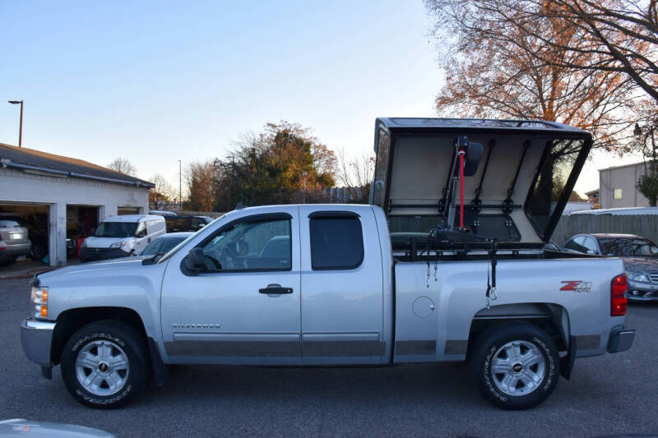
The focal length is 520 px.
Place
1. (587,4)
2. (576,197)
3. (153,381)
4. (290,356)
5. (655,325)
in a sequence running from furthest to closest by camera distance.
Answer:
(576,197) → (587,4) → (655,325) → (153,381) → (290,356)

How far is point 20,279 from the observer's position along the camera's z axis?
15.8 meters

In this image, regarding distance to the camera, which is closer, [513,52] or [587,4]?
[587,4]

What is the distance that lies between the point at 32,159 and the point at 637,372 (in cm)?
2074

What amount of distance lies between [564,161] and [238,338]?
4602 mm

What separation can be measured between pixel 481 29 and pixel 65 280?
16.4 metres

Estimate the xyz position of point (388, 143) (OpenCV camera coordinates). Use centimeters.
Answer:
(71, -90, 618)

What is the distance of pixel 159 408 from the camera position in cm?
491

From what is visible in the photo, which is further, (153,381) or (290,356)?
(153,381)

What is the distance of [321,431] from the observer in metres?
4.38

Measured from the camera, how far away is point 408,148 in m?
6.50

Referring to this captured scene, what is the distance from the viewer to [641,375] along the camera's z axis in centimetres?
591

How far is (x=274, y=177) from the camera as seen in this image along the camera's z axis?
161 feet

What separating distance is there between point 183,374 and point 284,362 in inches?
71.3

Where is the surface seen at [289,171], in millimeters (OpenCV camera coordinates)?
(-3817, -4565, 49500)

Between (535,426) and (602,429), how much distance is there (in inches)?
21.3

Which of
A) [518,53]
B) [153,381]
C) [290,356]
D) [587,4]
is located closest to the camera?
[290,356]

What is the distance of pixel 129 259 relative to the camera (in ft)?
18.3

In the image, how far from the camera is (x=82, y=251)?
16.9 metres

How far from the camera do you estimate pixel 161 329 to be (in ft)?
15.7

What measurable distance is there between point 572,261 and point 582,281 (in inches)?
7.8

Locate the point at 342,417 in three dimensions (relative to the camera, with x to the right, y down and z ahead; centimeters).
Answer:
(12, 180, 467)

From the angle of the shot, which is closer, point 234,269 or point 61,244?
point 234,269
